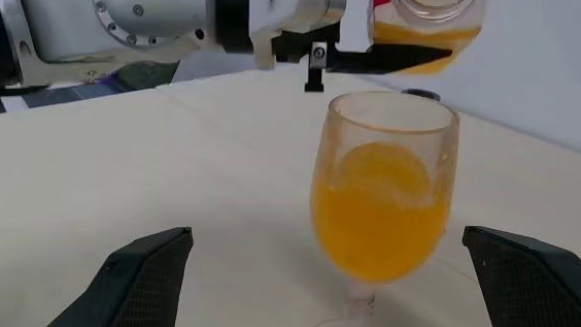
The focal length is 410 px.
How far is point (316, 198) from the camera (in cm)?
19.3
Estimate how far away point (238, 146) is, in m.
0.55
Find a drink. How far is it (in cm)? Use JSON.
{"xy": [378, 208], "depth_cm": 17.2}
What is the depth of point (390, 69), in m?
0.22
